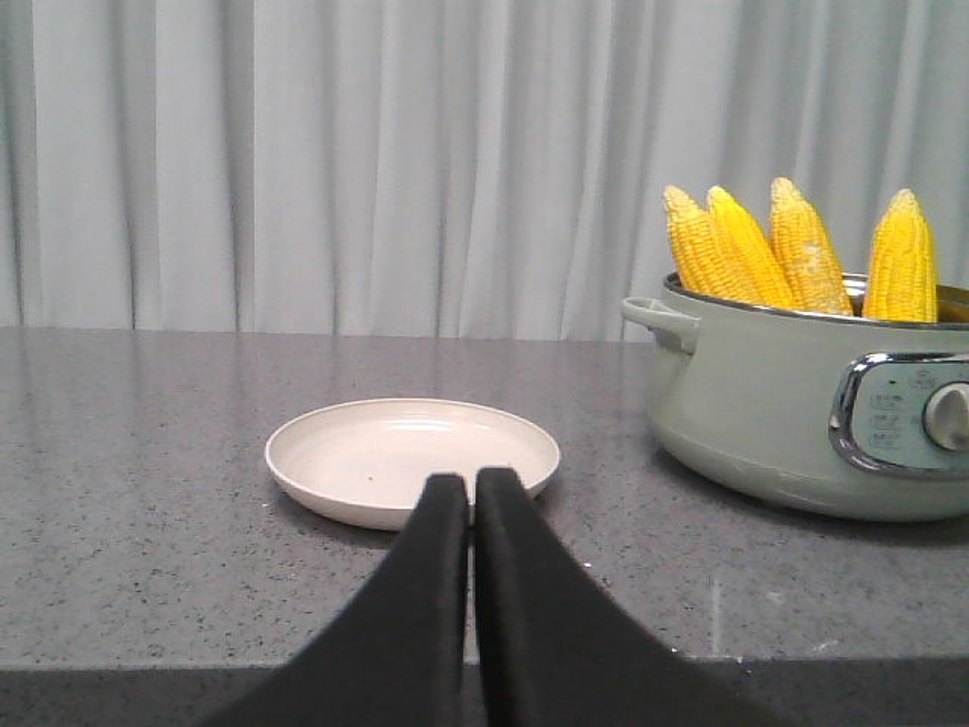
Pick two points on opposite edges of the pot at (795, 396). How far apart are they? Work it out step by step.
Actual span ≈ 12.4 cm
Opposite edges: (791, 507), (799, 312)
Span in pixels = √((799 − 791)² + (507 − 312)²) = 195 px
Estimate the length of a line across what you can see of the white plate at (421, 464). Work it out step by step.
Actual span ≈ 18.9 cm
Opposite edges: (268, 464), (557, 464)
Span in pixels = 557 − 268 = 289 px
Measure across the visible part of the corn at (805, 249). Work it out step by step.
Actual span ≈ 4.3 cm
Opposite edges: (778, 260), (829, 240)
Span in pixels = √((829 − 778)² + (260 − 240)²) = 55 px
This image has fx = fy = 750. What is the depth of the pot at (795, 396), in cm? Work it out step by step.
Distance = focal length × actual span / span in pixels = 750 × 12.4 / 195 = 47.7 cm
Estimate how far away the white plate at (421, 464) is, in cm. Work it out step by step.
Distance = focal length × actual span / span in pixels = 750 × 18.9 / 289 = 49.0 cm
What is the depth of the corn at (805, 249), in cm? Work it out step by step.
Distance = focal length × actual span / span in pixels = 750 × 4.3 / 55 = 58.6 cm
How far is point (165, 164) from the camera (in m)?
0.884
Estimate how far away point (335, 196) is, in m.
0.923
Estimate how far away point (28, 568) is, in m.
0.394
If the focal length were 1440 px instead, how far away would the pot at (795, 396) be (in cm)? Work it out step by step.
Distance = focal length × actual span / span in pixels = 1440 × 12.4 / 195 = 91.6 cm
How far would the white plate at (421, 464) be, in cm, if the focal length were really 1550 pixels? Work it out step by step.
Distance = focal length × actual span / span in pixels = 1550 × 18.9 / 289 = 101.4 cm
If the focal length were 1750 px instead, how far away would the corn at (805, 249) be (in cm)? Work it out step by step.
Distance = focal length × actual span / span in pixels = 1750 × 4.3 / 55 = 136.8 cm
